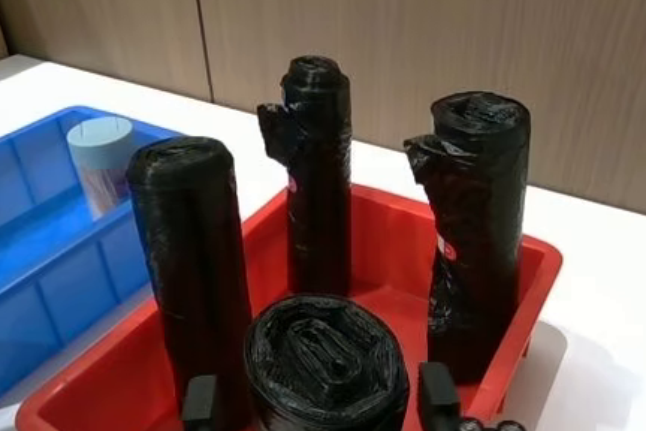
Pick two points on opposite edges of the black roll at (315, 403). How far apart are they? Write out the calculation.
Real span ≈ 3.8 cm
Opposite edges: (255, 407), (407, 399)
Span in the image = sqrt((407 - 255)^2 + (407 - 399)^2) = 152 px
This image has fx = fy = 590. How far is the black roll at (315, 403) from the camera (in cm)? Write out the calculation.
Distance = focal length * real span / span in the image = 590 * 3.8 / 152 = 14.8 cm
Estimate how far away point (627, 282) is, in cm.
40.8
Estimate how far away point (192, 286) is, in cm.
26.0
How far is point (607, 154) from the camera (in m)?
0.468
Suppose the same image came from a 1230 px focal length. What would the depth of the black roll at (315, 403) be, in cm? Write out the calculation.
Distance = focal length * real span / span in the image = 1230 * 3.8 / 152 = 30.8 cm
